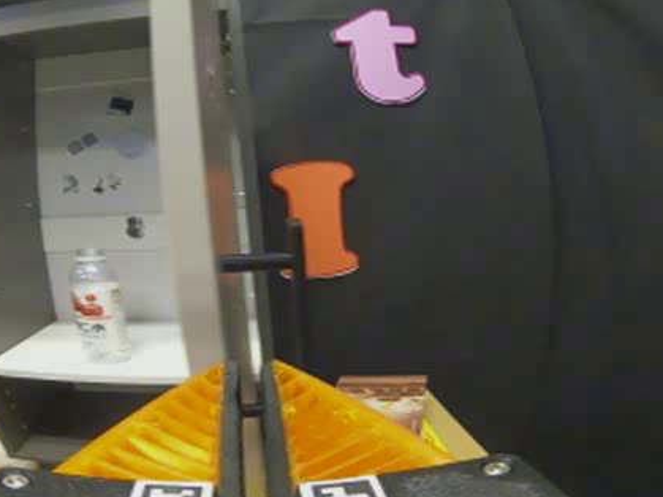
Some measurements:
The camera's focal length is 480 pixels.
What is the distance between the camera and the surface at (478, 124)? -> 110.2 centimeters
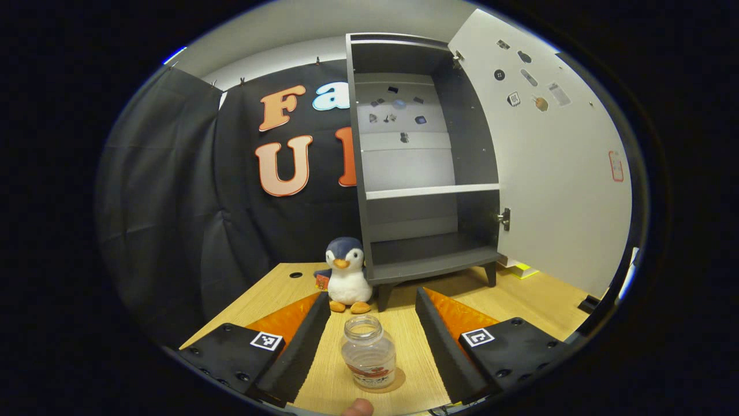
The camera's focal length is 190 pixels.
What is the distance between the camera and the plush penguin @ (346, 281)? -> 45.3 centimeters
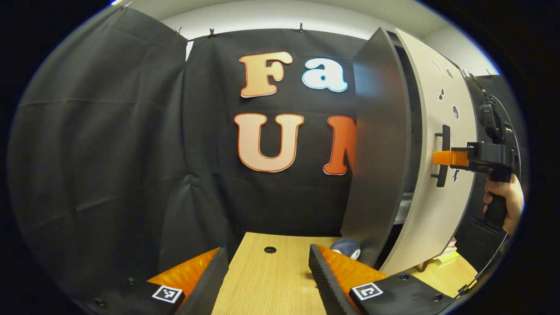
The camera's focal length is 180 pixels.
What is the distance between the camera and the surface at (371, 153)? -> 51.3 centimeters
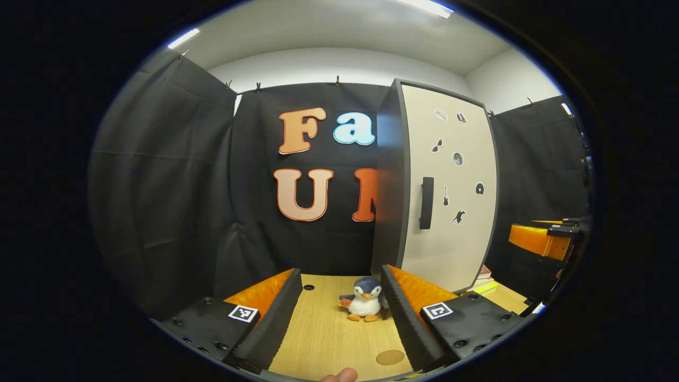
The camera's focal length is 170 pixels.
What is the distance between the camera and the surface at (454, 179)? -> 41.1 centimeters
